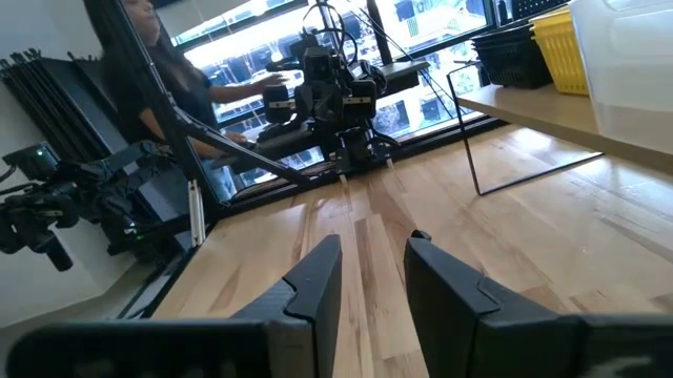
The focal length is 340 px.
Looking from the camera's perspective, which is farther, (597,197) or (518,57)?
(597,197)

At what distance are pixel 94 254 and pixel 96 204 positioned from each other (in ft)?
7.981

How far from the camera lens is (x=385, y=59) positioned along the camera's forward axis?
154.9 cm

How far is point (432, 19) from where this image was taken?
2.433m

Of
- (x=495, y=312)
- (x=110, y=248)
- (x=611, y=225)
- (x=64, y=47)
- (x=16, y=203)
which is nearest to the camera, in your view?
(x=495, y=312)

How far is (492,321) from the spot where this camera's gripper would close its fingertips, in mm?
54

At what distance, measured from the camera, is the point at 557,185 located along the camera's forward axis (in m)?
0.454

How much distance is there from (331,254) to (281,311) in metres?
0.029

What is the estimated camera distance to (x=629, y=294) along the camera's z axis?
27.5 cm

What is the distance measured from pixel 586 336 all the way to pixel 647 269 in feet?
1.143

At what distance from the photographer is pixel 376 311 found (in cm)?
35.2

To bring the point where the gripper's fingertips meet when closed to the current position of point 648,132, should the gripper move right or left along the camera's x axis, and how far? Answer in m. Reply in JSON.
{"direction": "right", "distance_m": 0.155}

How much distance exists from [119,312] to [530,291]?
8.981 feet

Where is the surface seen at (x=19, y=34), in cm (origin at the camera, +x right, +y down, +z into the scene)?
(-210.5, -102.4, 221.4)

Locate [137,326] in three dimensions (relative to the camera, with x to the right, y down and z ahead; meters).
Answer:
(-0.021, 0.014, 0.035)

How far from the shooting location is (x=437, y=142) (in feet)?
2.479

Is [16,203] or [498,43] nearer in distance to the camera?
[498,43]

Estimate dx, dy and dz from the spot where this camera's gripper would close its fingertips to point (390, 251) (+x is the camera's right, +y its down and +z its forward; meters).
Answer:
(0.052, 0.060, 0.336)

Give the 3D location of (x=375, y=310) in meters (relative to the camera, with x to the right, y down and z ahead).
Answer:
(0.035, 0.124, 0.354)

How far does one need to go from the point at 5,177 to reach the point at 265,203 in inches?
19.38

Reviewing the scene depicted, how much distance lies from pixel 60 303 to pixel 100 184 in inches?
103.77

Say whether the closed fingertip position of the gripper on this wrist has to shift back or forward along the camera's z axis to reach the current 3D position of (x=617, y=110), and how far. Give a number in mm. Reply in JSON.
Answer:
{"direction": "forward", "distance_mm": 87}

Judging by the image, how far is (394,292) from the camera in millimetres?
370

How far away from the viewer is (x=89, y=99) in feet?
8.001

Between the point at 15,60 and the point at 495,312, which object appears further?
the point at 15,60

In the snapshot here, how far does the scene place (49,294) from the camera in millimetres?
2581

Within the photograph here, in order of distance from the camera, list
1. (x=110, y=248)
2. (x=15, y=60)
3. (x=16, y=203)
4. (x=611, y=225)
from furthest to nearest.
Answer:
(x=15, y=60), (x=110, y=248), (x=16, y=203), (x=611, y=225)
